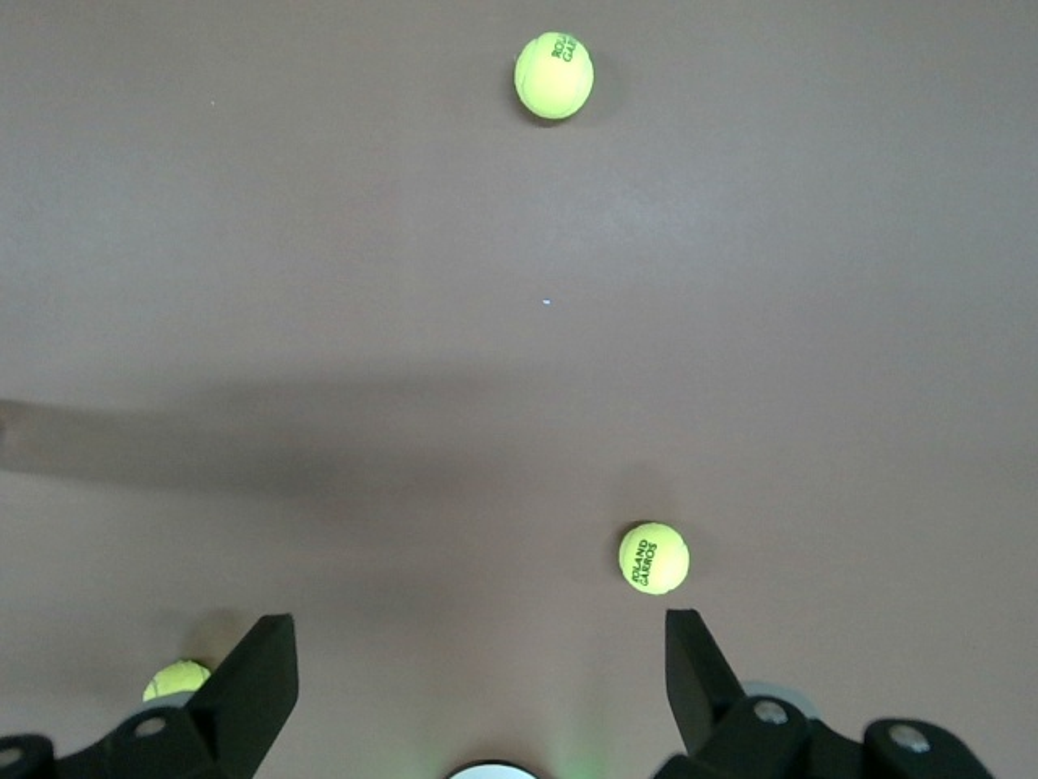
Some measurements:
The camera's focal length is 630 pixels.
Width-wise, the tennis ball at pixel (553, 65) comes in at 6.7 cm.
